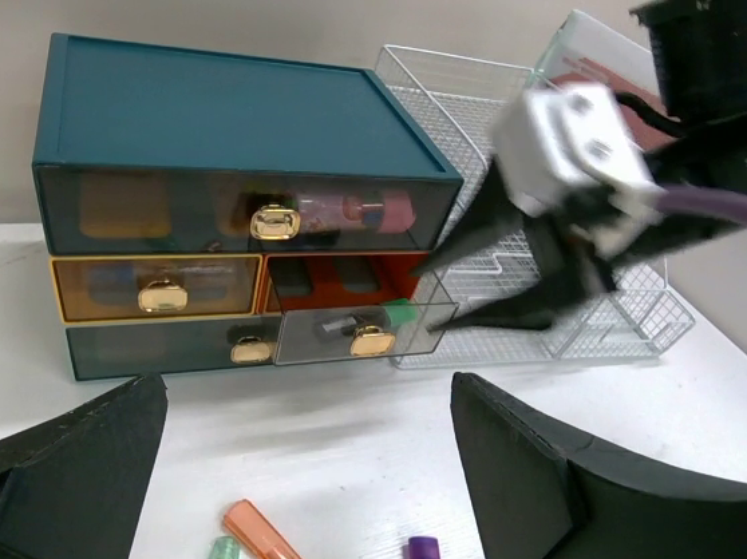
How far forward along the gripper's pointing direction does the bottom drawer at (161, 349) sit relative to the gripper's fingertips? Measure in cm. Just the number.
21
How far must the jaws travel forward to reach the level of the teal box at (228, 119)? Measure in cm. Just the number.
32
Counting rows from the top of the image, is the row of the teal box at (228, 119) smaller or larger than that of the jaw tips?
smaller
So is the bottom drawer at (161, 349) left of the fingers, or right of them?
left
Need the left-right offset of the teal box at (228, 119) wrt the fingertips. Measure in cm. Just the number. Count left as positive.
+7
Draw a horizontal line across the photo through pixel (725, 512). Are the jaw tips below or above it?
above
